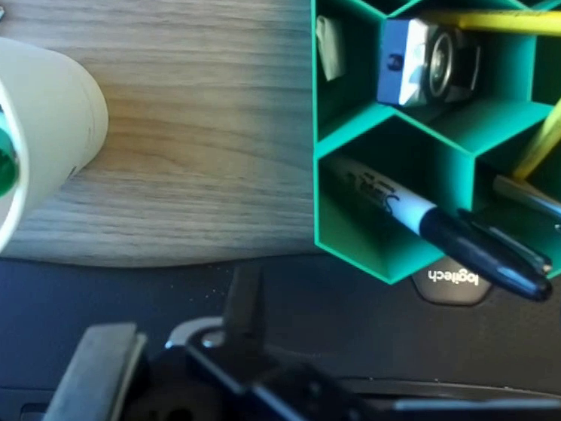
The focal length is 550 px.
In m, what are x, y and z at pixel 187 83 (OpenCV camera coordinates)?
(-0.044, -0.060, 0.267)

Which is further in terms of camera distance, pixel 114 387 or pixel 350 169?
pixel 350 169

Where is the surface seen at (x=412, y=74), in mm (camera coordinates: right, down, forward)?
(43, -45, 180)

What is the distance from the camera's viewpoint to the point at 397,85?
0.183m

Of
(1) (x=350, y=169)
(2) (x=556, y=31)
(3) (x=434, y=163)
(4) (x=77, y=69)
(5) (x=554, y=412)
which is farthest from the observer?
(4) (x=77, y=69)

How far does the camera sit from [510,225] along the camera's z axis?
208mm

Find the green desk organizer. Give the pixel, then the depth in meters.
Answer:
(356, 259), 0.193 meters

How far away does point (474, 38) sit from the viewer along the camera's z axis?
220 millimetres

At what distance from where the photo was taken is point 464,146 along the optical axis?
0.185m

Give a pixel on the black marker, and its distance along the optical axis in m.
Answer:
(475, 250), 0.166 m

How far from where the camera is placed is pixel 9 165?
167 mm

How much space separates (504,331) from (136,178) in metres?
0.195

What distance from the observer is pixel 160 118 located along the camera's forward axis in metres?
0.273

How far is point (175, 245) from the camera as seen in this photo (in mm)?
288

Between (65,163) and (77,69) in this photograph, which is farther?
(77,69)

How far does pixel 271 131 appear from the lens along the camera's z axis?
0.885ft

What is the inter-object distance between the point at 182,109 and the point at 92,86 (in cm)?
4.1

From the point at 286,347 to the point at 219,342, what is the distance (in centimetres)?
16.1

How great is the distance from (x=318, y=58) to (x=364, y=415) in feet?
0.509
